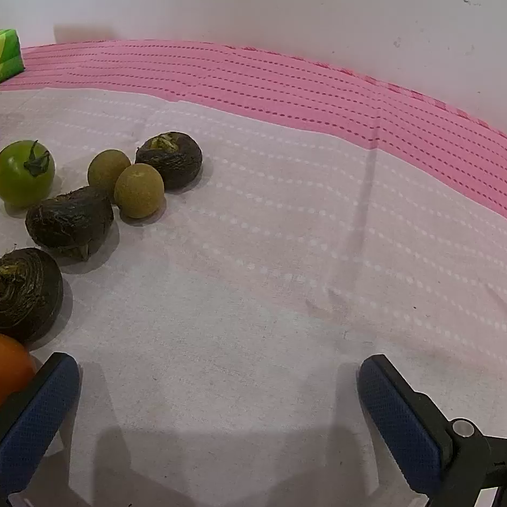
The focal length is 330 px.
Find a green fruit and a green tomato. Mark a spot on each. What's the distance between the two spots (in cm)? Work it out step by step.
Green fruit: at (137, 187), depth ≈ 14.3 cm
Green tomato: at (23, 168), depth ≈ 14.4 cm
Gap across the image ≈ 6.5 cm
Depth gap = 14.4 - 14.3 = 0.1 cm
Distance = √(gap across the image² + depth gap²) = √(6.5² + 0.1²) = 6.5 cm
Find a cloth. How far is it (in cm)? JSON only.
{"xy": [221, 459], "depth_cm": 9.4}
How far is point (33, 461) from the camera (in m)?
0.067
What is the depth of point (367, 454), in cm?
9.2
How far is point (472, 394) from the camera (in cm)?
10.1
